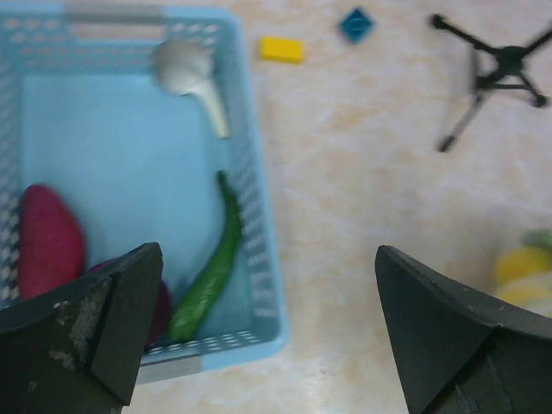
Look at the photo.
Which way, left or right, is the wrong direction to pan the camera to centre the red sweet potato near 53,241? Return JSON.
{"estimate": "right"}
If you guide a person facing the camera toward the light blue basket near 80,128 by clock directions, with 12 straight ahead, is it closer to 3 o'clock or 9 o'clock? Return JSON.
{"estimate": "3 o'clock"}
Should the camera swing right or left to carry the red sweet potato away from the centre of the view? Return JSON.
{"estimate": "right"}
